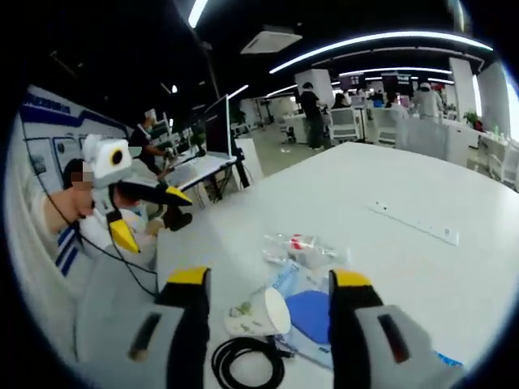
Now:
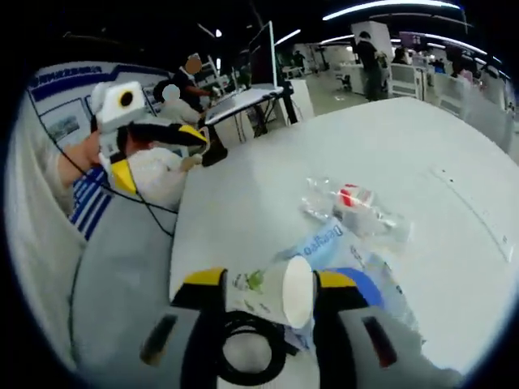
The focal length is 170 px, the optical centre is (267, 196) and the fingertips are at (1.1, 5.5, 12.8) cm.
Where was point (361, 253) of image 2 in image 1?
[315, 279]
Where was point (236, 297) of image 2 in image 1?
[233, 324]
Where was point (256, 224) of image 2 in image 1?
[229, 275]
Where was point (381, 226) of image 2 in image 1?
[326, 257]
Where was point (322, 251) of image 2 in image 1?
[286, 284]
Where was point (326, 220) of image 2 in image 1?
[284, 263]
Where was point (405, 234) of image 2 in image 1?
[344, 259]
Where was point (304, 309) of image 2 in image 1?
[284, 321]
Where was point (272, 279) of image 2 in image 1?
[256, 304]
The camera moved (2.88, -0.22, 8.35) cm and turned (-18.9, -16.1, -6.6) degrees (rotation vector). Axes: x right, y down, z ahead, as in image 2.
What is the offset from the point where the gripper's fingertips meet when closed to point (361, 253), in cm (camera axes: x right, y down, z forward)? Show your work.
Match in image 1: (315, 279)
Lens distortion: too large to triangulate
Depth ≈ 18.3 cm
Right of the camera ≈ 11.8 cm
Down from the camera ≈ 7.1 cm
From the fingertips = (right, down, depth) - fingertips = (11.8, 7.1, 18.3) - (1.1, 5.5, 12.8) = (10.7, 1.6, 5.5) cm
If I closed now, would that point be between the fingertips? no
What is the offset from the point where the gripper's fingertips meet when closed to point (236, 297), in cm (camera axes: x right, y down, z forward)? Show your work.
Match in image 1: (233, 324)
Lens distortion: too large to triangulate
Depth ≈ 15.5 cm
Right of the camera ≈ -3.3 cm
Down from the camera ≈ 10.7 cm
From the fingertips = (right, down, depth) - fingertips = (-3.3, 10.7, 15.5) - (1.1, 5.5, 12.8) = (-4.4, 5.2, 2.7) cm
If I closed now, would that point be between the fingertips? no
